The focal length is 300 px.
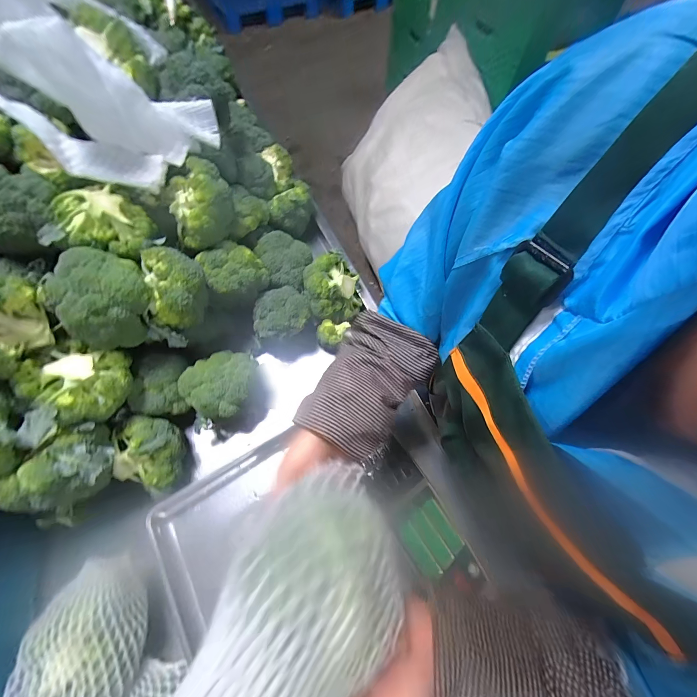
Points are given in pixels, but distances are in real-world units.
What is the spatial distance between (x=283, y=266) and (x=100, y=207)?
0.869 feet

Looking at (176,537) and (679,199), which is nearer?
(679,199)

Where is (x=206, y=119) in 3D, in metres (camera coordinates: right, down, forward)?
(-0.228, -0.367, 0.481)

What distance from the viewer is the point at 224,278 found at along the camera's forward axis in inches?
19.13

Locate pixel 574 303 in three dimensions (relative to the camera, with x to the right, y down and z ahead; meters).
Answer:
(0.135, -0.027, 0.179)

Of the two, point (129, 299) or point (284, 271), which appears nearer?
point (129, 299)

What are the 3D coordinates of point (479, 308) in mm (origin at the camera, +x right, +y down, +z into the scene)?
(108, -33, 246)

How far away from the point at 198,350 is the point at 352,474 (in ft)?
1.309

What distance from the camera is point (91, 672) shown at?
1.063ft

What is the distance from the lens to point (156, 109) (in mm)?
432

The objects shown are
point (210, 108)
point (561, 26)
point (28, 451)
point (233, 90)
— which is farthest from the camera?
point (561, 26)

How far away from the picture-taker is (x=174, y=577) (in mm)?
350

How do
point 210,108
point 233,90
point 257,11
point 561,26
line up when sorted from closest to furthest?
1. point 210,108
2. point 233,90
3. point 561,26
4. point 257,11

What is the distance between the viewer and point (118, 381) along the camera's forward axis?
41.6 cm

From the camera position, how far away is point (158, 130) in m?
0.437

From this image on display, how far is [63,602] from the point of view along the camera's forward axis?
1.128 feet

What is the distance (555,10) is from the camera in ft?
3.431

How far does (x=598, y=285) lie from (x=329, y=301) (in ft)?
1.416

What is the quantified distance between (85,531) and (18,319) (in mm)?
329

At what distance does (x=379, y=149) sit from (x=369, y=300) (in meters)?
1.006

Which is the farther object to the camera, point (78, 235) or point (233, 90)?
point (233, 90)

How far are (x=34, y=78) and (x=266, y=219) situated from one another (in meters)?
0.330

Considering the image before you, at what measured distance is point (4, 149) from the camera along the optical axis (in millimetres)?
420
